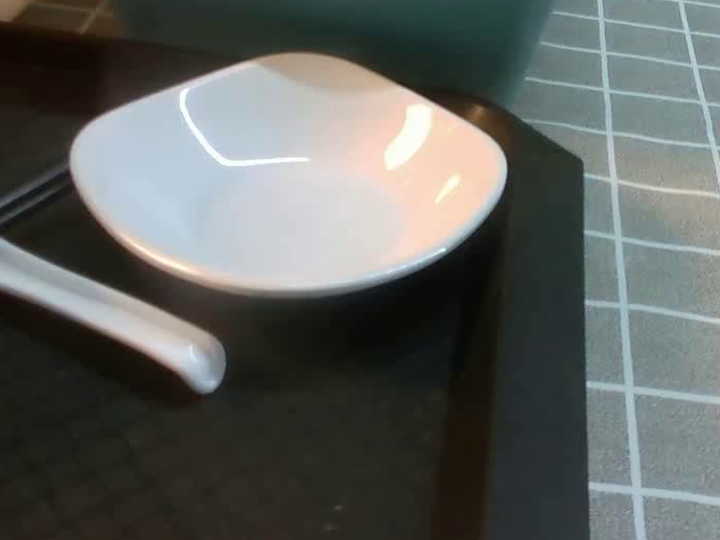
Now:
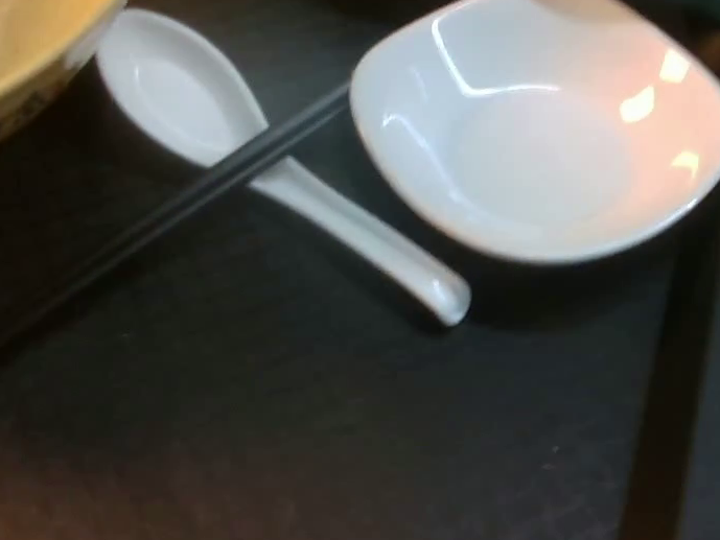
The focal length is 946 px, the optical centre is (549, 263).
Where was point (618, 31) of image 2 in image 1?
[373, 98]
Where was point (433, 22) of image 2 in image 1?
[177, 97]
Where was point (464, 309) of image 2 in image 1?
[220, 374]
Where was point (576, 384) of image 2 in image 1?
[359, 438]
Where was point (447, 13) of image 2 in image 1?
[189, 88]
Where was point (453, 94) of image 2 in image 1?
[202, 164]
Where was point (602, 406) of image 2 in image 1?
[392, 456]
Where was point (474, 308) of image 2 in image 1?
[232, 373]
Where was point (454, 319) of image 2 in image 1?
[209, 385]
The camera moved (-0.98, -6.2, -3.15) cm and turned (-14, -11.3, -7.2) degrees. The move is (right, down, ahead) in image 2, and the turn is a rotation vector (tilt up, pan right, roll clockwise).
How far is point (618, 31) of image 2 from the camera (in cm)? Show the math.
Match in image 1: (373, 98)
Lens distortion: small
Without the rotation = (373, 98) rotated by (14, 11.3, 7.2) degrees = (594, -162)
Parallax in y = -162 - 31 = -193 px
Pixels from centre = -162 - 263 = -425 px
Depth = (focal length * move down - pixels from centre * move ahead) / parallax = (946 * (-6.2) - (-425) * (-3.15)) / (-193) = (-5865.2 - 1338.75) / (-193) = -7203.95 / (-193) = 37.3 cm
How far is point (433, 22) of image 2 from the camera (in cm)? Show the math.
Match in image 1: (177, 97)
Lens distortion: small
Without the rotation = (177, 97) rotated by (14, 11.3, 7.2) degrees = (398, -177)
Parallax in y = -177 - 22 = -199 px
Pixels from centre = -177 - 263 = -440 px
Depth = (focal length * move down - pixels from centre * move ahead) / parallax = (946 * (-6.2) - (-440) * (-3.15)) / (-199) = (-5865.2 - 1386) / (-199) = -7251.2 / (-199) = 36.4 cm
